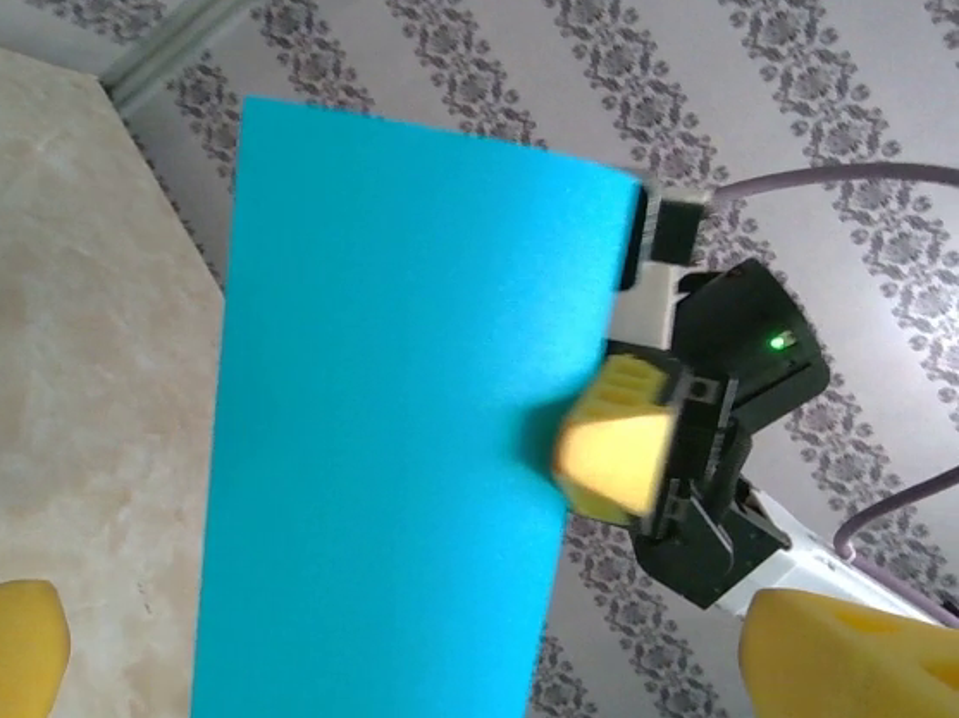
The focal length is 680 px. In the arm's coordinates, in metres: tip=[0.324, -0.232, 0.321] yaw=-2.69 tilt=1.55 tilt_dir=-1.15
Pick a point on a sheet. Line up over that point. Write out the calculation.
Sheet: at (391, 507)
Going straight down, the gripper lands: below the picture
Error right in the picture ≈ 0.031 m
Error up in the picture ≈ 0.074 m
Picture right, in the arm's axes = (cos(yaw), sin(yaw)) = (cos(-2.69), sin(-2.69)) = (-0.900, -0.436)
Picture up, in the arm's axes = (-sin(yaw), cos(yaw)) = (0.436, -0.900)
Move = error right · picture right + error up · picture up = 0.031 · (-0.900, -0.436) + 0.074 · (0.436, -0.900) = (0.004, -0.080) m
Target = tip + move = (0.324, -0.232) + (0.004, -0.080) = (0.328, -0.312) m
Distance to move = √(0.004² + (-0.080)²) = 0.080 m
Lined up before moving (within 0.02 m)? 0.080 ≥ 0.02, so no
